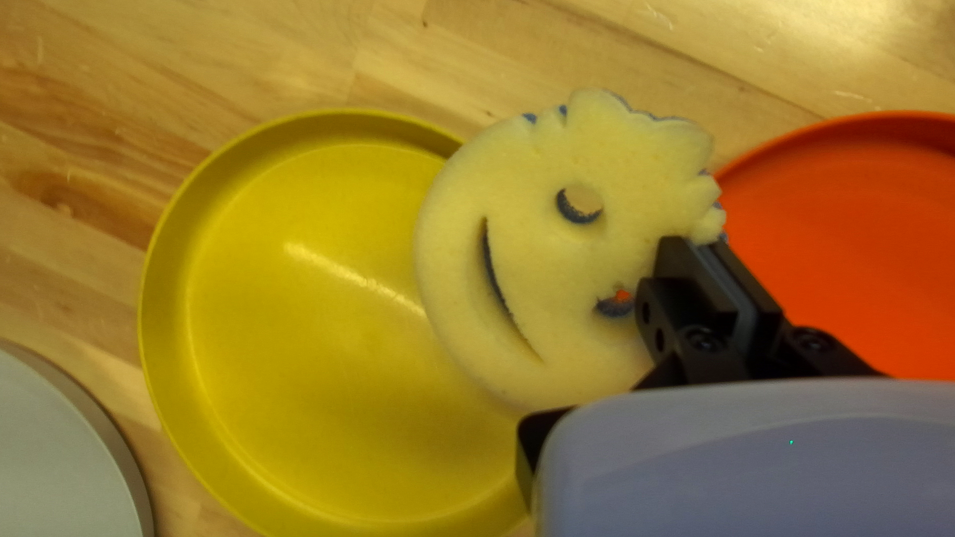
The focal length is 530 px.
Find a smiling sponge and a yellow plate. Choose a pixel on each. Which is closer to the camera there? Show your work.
Smiling sponge: at (527, 269), depth: about 16.6 cm
Yellow plate: at (289, 328), depth: about 30.3 cm
Compare the depths: 16.6 < 30.3
Answer: smiling sponge
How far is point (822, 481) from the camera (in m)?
0.066
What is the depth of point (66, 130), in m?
0.294
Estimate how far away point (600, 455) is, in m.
0.071
